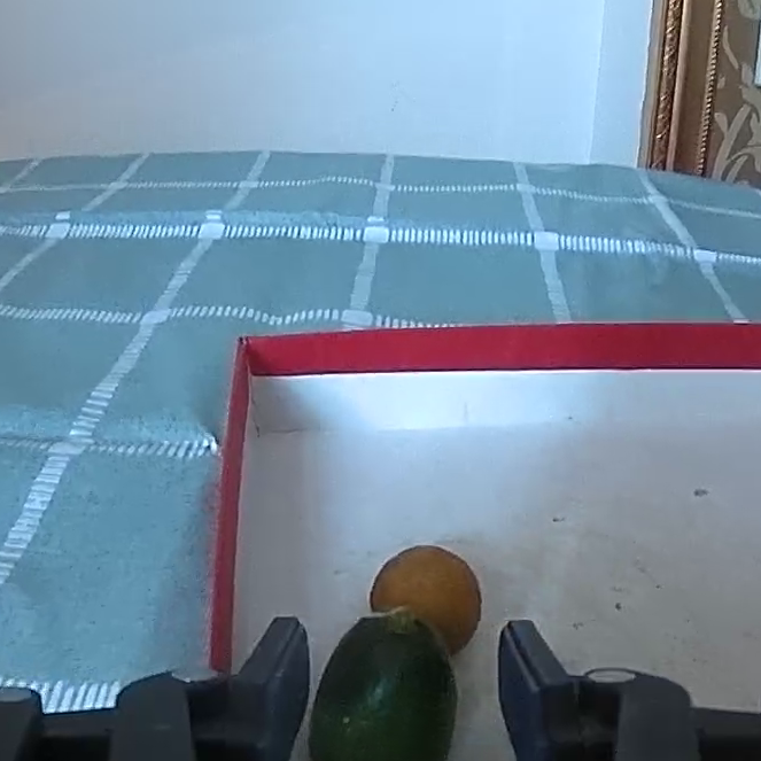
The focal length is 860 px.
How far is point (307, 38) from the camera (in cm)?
74.6
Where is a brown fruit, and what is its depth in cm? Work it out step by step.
Position in the image: (427, 581)
Edges: (384, 565), (479, 618)
Size in pixels = sqrt((479 - 384)**2 + (618 - 565)**2) = 109 px
Real size ~ 2.5 cm
Depth = focal length * real size / size in pixels = 860 * 2.5 / 109 = 19.7 cm
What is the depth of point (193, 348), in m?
0.336
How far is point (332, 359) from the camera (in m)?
0.274
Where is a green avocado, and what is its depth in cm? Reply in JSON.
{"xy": [382, 720], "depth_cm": 15.5}
